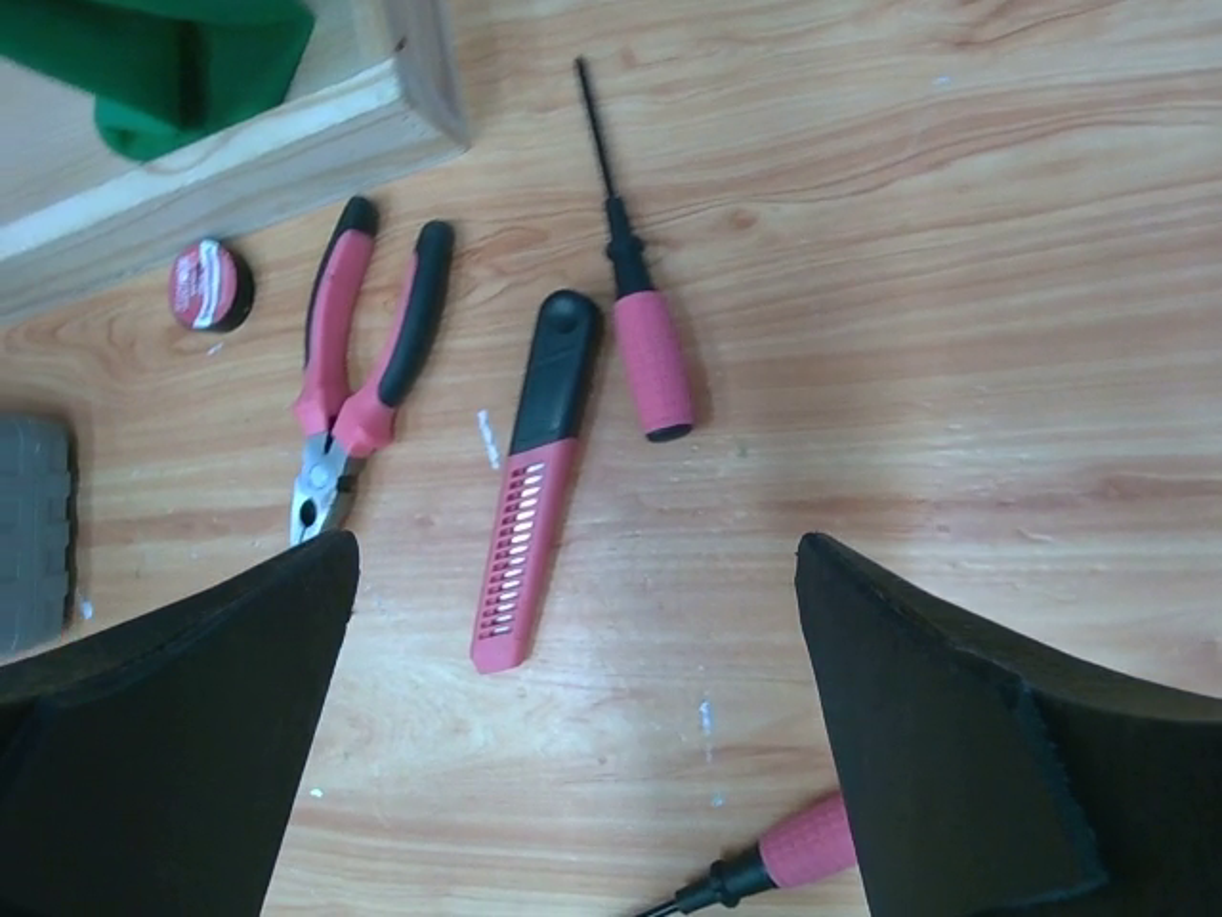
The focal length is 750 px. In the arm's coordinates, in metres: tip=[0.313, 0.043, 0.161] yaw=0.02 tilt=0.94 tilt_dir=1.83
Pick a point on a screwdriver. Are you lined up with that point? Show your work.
Screwdriver: pixel (646, 333)
Where the gripper would land, going straight down: (704, 517)
Error right in the picture ~ -0.018 m
Error up in the picture ~ 0.069 m
Picture right, in the arm's axes = (cos(yaw), sin(yaw)) = (cos(0.02), sin(0.02)) = (1.000, 0.020)
Picture up, in the arm's axes = (-sin(yaw), cos(yaw)) = (-0.020, 1.000)
Move = error right * picture right + error up * picture up = -0.018 * (1.000, 0.020) + 0.069 * (-0.020, 1.000) = (-0.019, 0.069) m
Goal = tip + move = (0.313, 0.043) + (-0.019, 0.069) = (0.294, 0.112) m
Distance to move = sqrt((-0.019)**2 + 0.069**2) = 0.072 m
Lined up (within 0.02 m)? 0.072 >= 0.02, so no
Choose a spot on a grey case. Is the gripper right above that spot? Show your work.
Grey case: pixel (35, 472)
Where the gripper would land, going straight down: (704, 517)
Error right in the picture ~ -0.334 m
Error up in the picture ~ 0.016 m
Picture right, in the arm's axes = (cos(yaw), sin(yaw)) = (cos(0.02), sin(0.02)) = (1.000, 0.020)
Picture up, in the arm's axes = (-sin(yaw), cos(yaw)) = (-0.020, 1.000)
Move = error right * picture right + error up * picture up = -0.334 * (1.000, 0.020) + 0.016 * (-0.020, 1.000) = (-0.334, 0.009) m
Goal = tip + move = (0.313, 0.043) + (-0.334, 0.009) = (-0.021, 0.052) m
Distance to move = sqrt((-0.334)**2 + 0.009**2) = 0.334 m
Lined up (within 0.02 m)? 0.334 >= 0.02, so no
